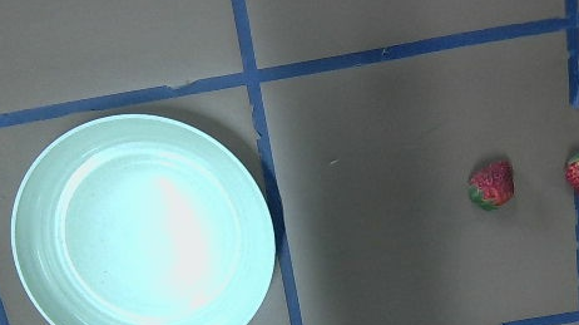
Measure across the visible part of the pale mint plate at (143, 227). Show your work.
Actual size ≈ 19.6 cm
Edge pixels: (11, 241), (273, 235)
Apparent size = √((273 - 11)² + (241 - 235)²) = 262 px
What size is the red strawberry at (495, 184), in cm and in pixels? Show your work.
Actual size ≈ 3.4 cm
Edge pixels: (472, 198), (511, 175)
Apparent size = √((511 - 472)² + (198 - 175)²) = 45 px
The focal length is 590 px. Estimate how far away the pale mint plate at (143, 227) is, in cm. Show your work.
Distance = focal length × actual size / apparent size = 590 × 19.6 / 262 = 44.1 cm
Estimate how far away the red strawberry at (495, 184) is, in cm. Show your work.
Distance = focal length × actual size / apparent size = 590 × 3.4 / 45 = 44.6 cm
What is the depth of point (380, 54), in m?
0.43
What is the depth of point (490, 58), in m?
0.43
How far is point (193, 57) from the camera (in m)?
0.43
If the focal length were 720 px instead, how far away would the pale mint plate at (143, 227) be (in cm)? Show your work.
Distance = focal length × actual size / apparent size = 720 × 19.6 / 262 = 53.9 cm
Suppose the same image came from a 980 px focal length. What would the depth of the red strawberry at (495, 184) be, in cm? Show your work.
Distance = focal length × actual size / apparent size = 980 × 3.4 / 45 = 74.0 cm
